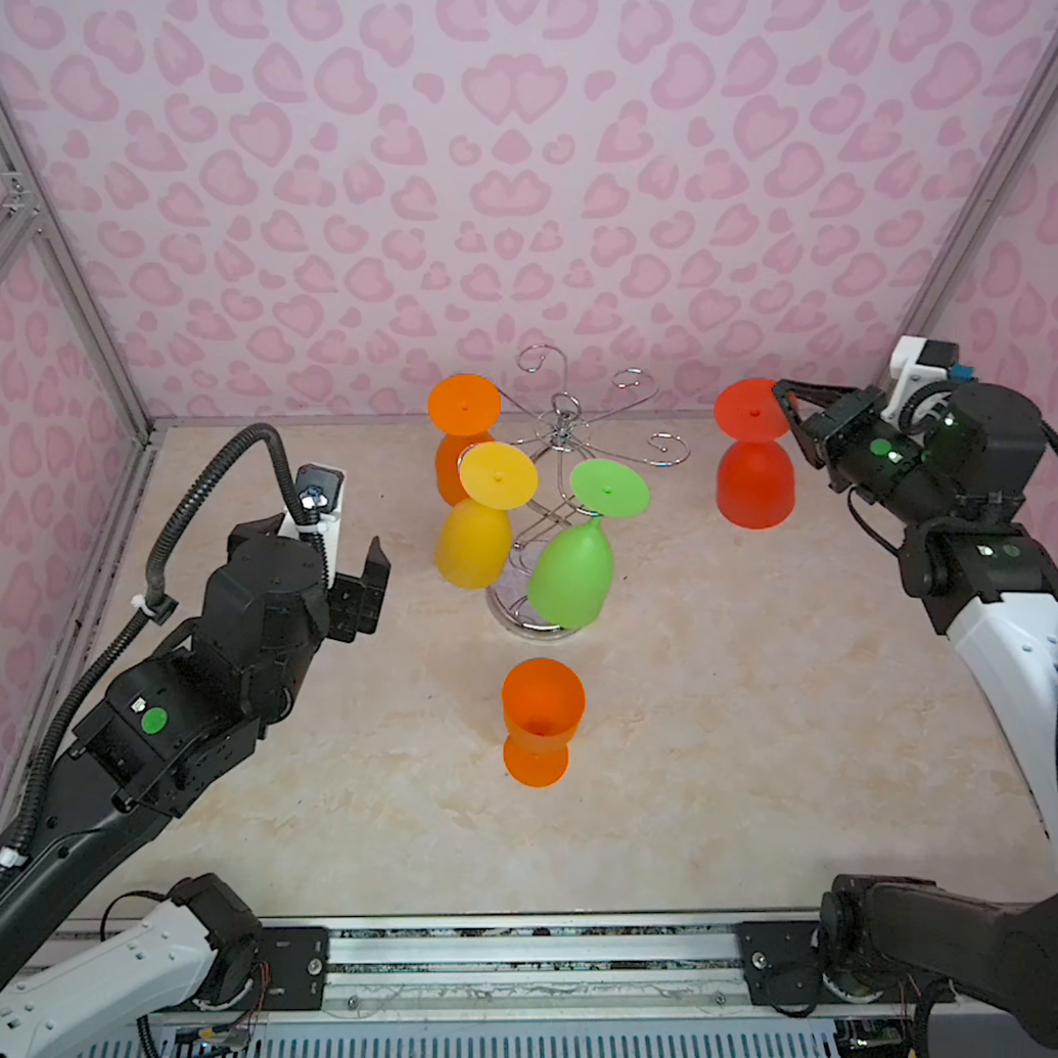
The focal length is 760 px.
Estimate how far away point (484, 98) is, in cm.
89.6
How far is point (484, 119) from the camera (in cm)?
91.3
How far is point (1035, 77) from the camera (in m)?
0.863
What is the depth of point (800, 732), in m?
0.905
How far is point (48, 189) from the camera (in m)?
0.953
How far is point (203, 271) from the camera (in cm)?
105.7
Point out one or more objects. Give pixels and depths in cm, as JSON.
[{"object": "orange plastic wine glass", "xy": [541, 693], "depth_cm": 77.6}]
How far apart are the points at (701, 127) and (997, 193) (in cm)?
37.7
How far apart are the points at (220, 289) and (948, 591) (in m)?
0.939
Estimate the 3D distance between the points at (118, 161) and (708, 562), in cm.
92.2
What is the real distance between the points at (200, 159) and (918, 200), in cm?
90.8
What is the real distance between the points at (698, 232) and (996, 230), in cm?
36.6
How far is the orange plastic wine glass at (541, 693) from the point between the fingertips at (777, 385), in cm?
38.1
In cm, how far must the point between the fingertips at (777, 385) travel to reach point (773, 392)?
0.7
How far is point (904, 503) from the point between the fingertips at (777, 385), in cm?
17.0
